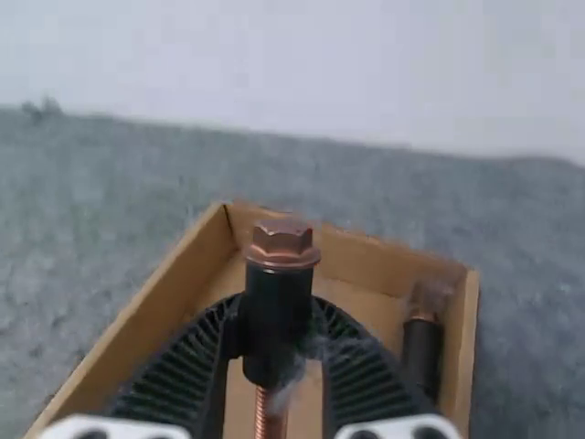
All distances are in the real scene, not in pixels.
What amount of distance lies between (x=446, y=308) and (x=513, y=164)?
18.7 cm

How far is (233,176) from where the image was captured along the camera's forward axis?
1.134 feet

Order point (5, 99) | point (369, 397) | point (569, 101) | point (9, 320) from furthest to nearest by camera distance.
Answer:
point (5, 99) > point (569, 101) > point (9, 320) > point (369, 397)

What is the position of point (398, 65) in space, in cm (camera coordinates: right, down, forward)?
(7.6, -12.1, 32.2)

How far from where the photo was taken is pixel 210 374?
9.0cm

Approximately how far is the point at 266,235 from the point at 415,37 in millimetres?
261

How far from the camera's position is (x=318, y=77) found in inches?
13.44

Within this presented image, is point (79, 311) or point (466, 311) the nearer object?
point (466, 311)

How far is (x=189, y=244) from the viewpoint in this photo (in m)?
0.23

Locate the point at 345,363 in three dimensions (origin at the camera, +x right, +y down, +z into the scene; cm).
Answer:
(1.0, 3.2, 9.3)

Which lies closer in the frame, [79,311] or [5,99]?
[79,311]

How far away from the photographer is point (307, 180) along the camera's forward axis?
33.9 cm

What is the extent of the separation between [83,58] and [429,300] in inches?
14.09

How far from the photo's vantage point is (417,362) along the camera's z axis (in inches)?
7.87

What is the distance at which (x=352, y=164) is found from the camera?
1.160 ft

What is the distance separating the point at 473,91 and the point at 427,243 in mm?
132

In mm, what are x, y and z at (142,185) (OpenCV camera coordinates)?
(-131, -29, 339)

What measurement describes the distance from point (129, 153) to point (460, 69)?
28.7cm

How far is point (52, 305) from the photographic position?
0.26 metres

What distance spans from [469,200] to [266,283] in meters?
0.25

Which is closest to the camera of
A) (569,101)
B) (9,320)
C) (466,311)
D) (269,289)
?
(269,289)

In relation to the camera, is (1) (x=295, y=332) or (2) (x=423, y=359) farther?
(2) (x=423, y=359)

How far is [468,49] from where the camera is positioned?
305mm
